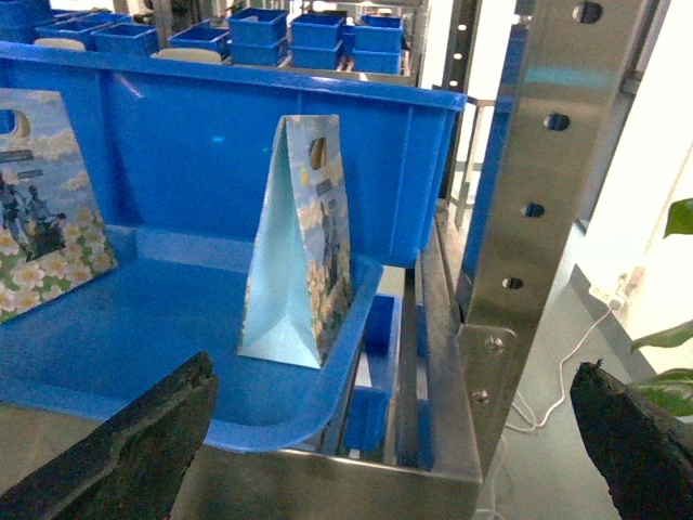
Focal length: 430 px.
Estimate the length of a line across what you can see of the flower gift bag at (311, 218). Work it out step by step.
Physical span ≈ 17.3 cm
Edges: (288, 362), (328, 116)
Span in pixels = √((328 - 288)² + (362 - 116)²) = 249 px
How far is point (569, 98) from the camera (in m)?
0.216
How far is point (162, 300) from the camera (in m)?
0.358
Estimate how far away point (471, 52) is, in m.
0.788
